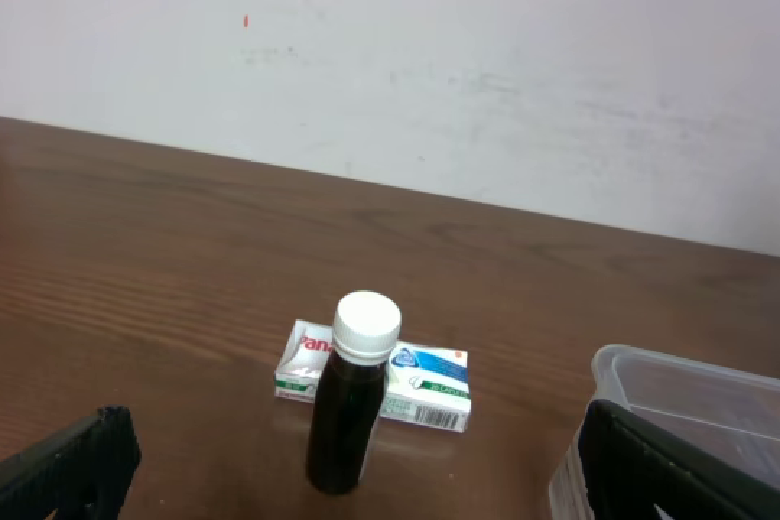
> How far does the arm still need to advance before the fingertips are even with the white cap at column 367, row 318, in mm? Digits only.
106
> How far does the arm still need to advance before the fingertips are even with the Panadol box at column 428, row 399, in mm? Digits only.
145
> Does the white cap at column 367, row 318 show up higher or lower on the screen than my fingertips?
higher
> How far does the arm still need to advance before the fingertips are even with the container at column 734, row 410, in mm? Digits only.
115
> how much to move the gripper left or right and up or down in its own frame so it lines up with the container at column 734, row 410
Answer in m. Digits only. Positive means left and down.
[-0.205, 0.106]
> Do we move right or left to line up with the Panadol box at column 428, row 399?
right
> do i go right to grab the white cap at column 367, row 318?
yes
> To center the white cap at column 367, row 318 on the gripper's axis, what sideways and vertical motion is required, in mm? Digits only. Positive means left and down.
[-10, 42]
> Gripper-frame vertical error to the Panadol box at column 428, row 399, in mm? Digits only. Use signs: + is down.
125
